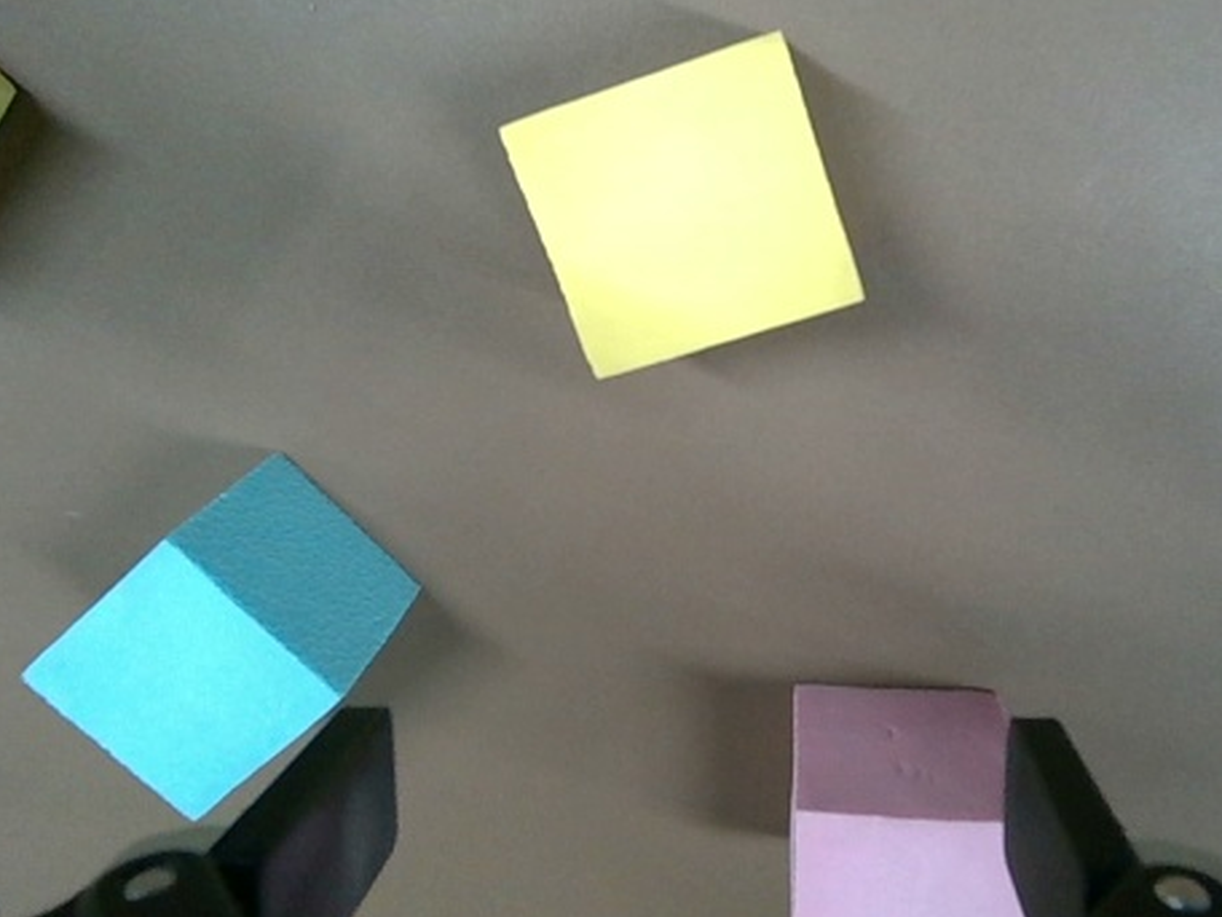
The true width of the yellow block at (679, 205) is 2.5 inches.
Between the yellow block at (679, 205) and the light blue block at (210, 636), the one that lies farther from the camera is the light blue block.
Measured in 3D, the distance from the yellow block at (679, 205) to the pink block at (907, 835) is 6.8 inches.
